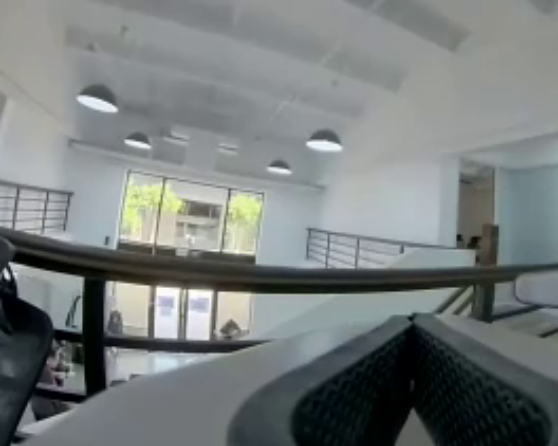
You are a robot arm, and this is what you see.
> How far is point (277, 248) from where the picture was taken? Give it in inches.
Roughly 318.7 in from the viewpoint.
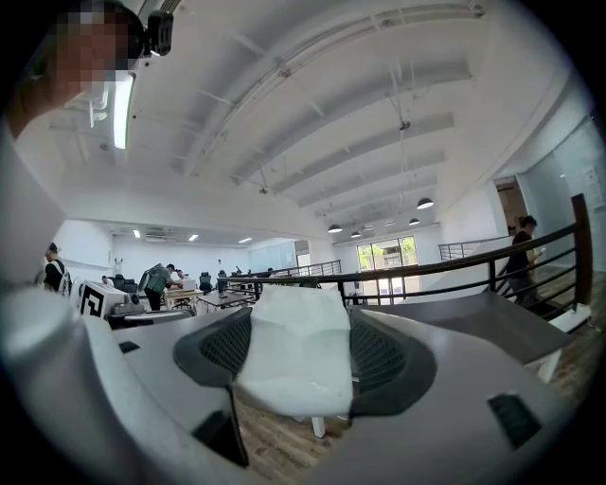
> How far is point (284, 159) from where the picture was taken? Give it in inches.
Roughly 142.8 in from the viewpoint.
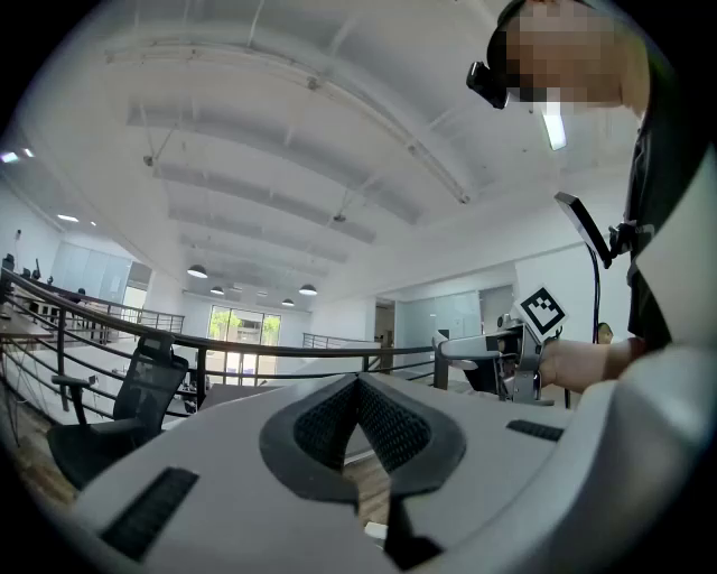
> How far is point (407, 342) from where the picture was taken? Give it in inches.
Roughly 227.4 in from the viewpoint.
